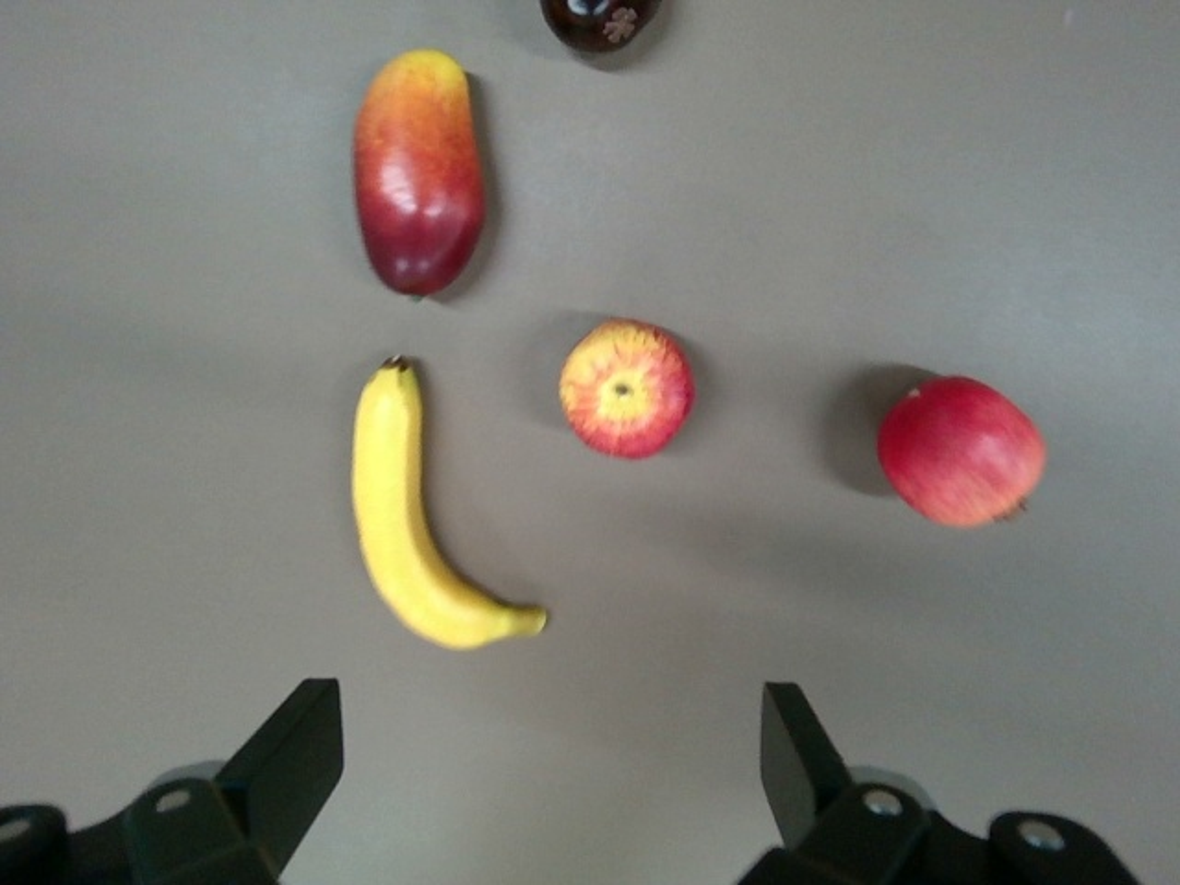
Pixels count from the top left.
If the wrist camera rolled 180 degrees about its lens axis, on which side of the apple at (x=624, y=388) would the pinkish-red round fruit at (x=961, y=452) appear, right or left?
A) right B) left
B

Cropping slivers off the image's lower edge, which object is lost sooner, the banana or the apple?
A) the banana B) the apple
A

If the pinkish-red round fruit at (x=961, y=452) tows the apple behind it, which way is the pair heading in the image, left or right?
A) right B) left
A

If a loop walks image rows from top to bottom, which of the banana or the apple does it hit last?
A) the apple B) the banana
B

